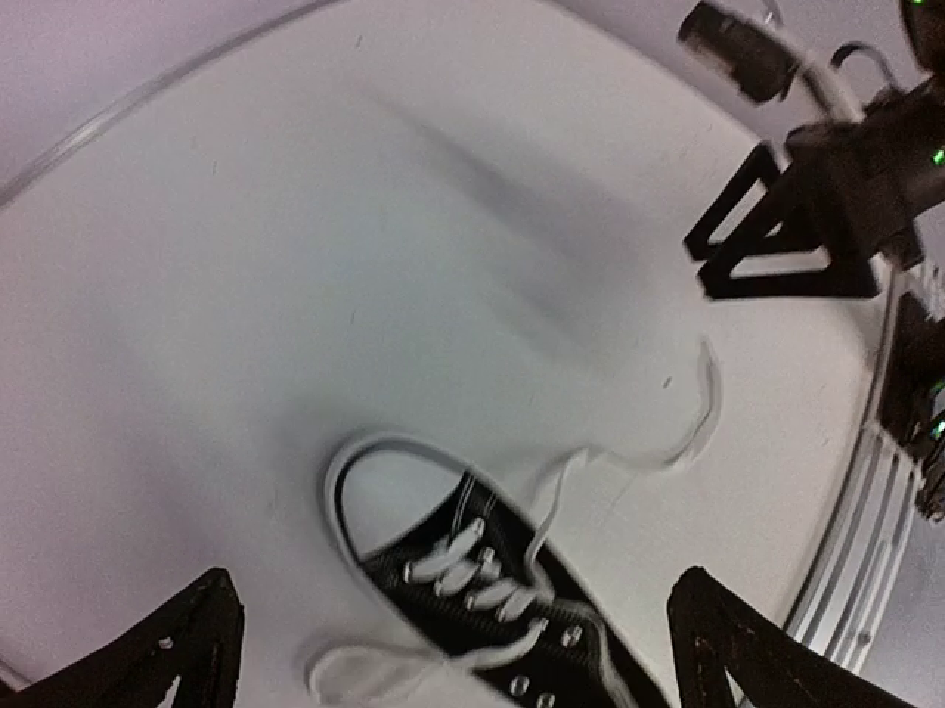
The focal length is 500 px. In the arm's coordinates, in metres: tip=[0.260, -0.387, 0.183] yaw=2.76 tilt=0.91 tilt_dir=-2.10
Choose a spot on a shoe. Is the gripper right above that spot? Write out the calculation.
Shoe: pixel (434, 539)
Spot straight below the gripper: (408, 582)
Offset right in the picture ≈ 0.012 m
Offset up in the picture ≈ 0.021 m
Picture right, in the arm's axes = (cos(yaw), sin(yaw)) = (cos(2.76), sin(2.76)) = (-0.928, 0.372)
Picture up, in the arm's axes = (-sin(yaw), cos(yaw)) = (-0.372, -0.928)
Move = offset right · picture right + offset up · picture up = 0.012 · (-0.928, 0.372) + 0.021 · (-0.372, -0.928) = (-0.019, -0.015) m
New position = tip + move = (0.260, -0.387) + (-0.019, -0.015) = (0.241, -0.402) m
Length of the move = √((-0.019)² + (-0.015)²) = 0.024 m
Lined up (within 0.02 m)? 0.024 ≥ 0.02, so no
